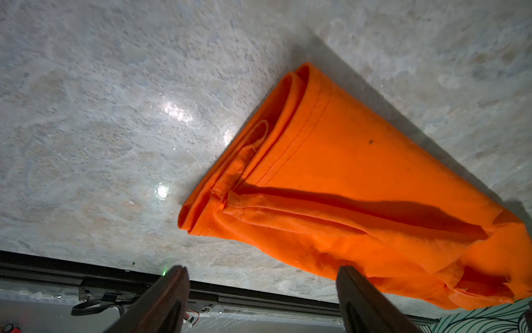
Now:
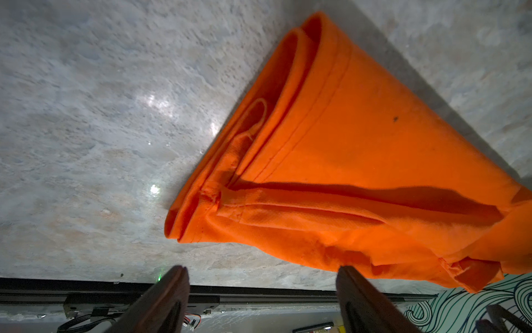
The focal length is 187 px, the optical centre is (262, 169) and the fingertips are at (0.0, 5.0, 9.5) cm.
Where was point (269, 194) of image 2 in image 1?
[268, 199]
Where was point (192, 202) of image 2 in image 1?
[204, 199]
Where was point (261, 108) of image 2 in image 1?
[264, 127]
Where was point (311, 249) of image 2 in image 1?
[305, 253]
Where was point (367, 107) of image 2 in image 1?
[348, 131]
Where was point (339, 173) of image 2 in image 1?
[328, 183]
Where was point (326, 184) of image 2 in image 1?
[317, 192]
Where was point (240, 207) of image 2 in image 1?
[243, 209]
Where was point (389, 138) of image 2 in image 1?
[370, 156]
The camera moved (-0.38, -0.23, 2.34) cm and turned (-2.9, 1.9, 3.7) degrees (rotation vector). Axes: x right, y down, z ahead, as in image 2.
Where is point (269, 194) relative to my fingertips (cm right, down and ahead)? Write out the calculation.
Same point in image 1: (268, 199)
Lens distortion: small
With the camera's turn undone = (268, 199) rotated by (2.9, -1.9, -3.7) degrees = (263, 189)
Parallax in x = 263 - 269 = -6 px, too small to triangulate
Estimated depth: about 12.1 cm
Right of the camera = (x - centre x) * depth / focal length = (269 - 262) * 12.1 / 187 = 0.5 cm
Down from the camera = (y - centre y) * depth / focal length = (194 - 169) * 12.1 / 187 = 1.6 cm
Offset = (right, down, depth) - fingertips = (0.5, 1.6, 12.1) - (0.0, 5.0, 9.5) = (0.5, -3.4, 2.6) cm
If I closed now, would that point be between the fingertips? no
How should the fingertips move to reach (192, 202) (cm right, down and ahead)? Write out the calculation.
Same point in image 1: (204, 199)
Lens distortion: small
With the camera's turn undone = (204, 199) rotated by (2.9, -1.9, -3.7) degrees = (199, 194)
Parallax in y = 194 - 202 = -8 px, too small to triangulate
Estimated depth: about 12.4 cm
Right of the camera: about -4.6 cm
Down from the camera: about 2.0 cm
Offset = (right, down, depth) - fingertips = (-4.6, 2.0, 12.4) - (0.0, 5.0, 9.5) = (-4.6, -3.0, 2.9) cm
If I closed now, would that point be between the fingertips? no
